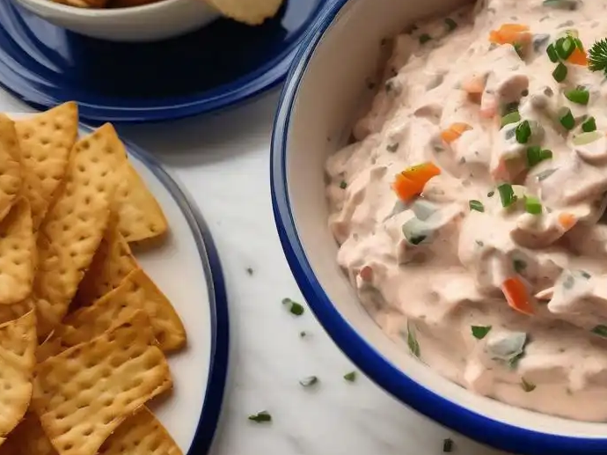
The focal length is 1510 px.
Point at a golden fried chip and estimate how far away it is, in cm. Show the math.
Position in the image: (67, 244)
Opposite edges: (41, 338), (76, 143)
Size in the image = sqrt((76 - 41)**2 + (338 - 143)**2) = 198 px
True size ~ 6.1 cm
Depth = focal length * true size / size in the image = 1510 * 6.1 / 198 = 46.5 cm
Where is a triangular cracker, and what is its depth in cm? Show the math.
Position in the image: (98, 388)
Opposite edges: (47, 436), (151, 336)
Size in the image = sqrt((151 - 47)**2 + (436 - 336)**2) = 144 px
True size ~ 4.3 cm
Depth = focal length * true size / size in the image = 1510 * 4.3 / 144 = 45.1 cm
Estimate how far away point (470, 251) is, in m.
0.382
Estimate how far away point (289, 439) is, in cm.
45.0
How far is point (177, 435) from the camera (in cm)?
44.4
